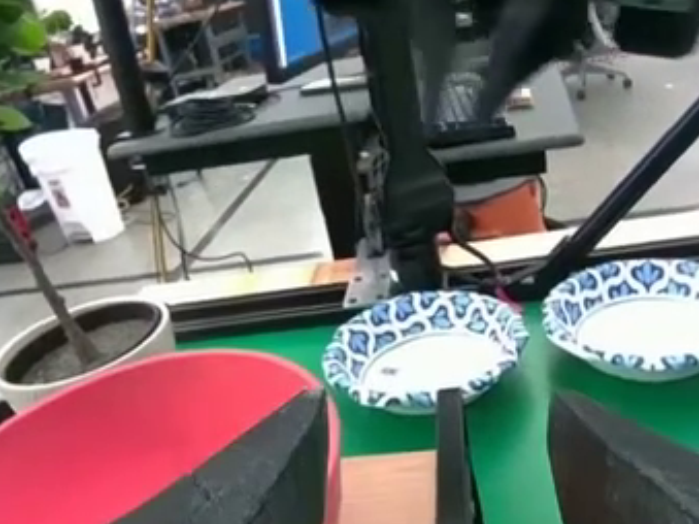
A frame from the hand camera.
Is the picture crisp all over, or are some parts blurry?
Some parts are blurry, such as the dark equipment near the top of the photo.

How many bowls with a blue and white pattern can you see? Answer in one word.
Two

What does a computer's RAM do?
Temporarily holds data in use

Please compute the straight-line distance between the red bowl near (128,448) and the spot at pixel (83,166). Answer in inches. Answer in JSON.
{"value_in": 152.6}

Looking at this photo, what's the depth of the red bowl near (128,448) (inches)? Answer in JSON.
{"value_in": 11.1}

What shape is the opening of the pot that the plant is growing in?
Round

